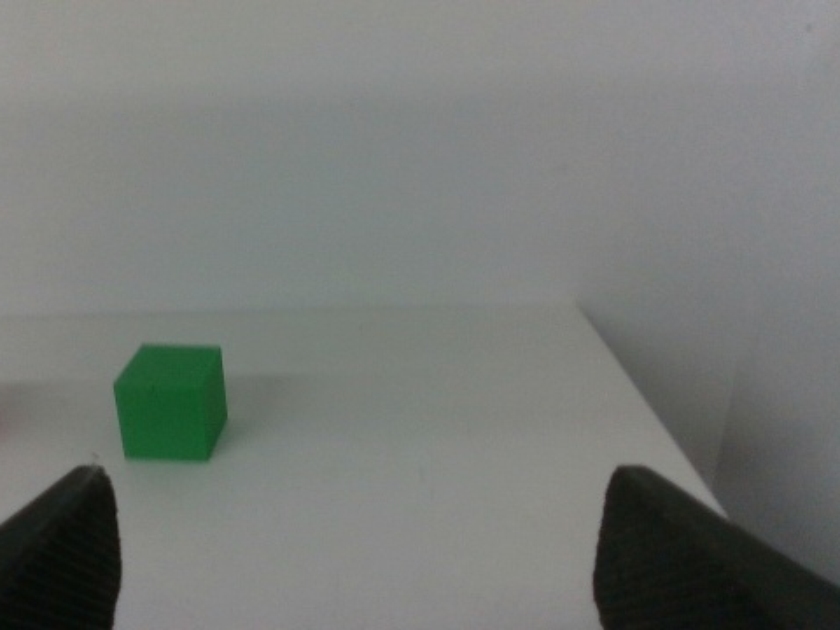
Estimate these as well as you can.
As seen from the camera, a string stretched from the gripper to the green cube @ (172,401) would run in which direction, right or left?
left
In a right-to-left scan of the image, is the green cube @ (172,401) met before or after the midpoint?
after
